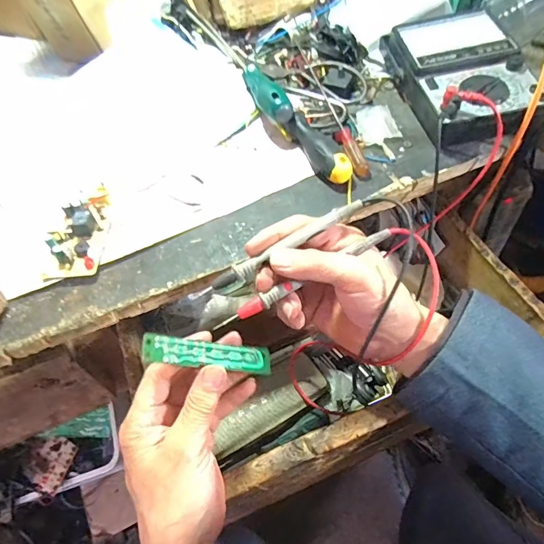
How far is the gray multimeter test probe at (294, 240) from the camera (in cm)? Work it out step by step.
Edge pixels: (192, 299), (363, 201)
Physical size ~ 14.5 cm
Apparent size = sqrt((363 - 192)**2 + (299 - 201)**2) = 197 px
Focal length ~ 420 px
Distance from the camera = focal length * physical size / apparent size = 420 * 14.5 / 197 = 30.9 cm
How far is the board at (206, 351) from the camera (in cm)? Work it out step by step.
Edge pixels: (141, 348), (270, 361)
Physical size ~ 9.6 cm
Apparent size = sqrt((270 - 141)**2 + (361 - 348)**2) = 130 px
Distance from the camera = focal length * physical size / apparent size = 420 * 9.6 / 130 = 31.0 cm
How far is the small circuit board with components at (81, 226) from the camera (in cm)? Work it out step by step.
Edge pixels: (81, 192), (75, 278)
Physical size ~ 7.9 cm
Apparent size = sqrt((81 - 75)**2 + (278 - 192)**2) = 86 px
Distance from the camera = focal length * physical size / apparent size = 420 * 7.9 / 86 = 38.6 cm
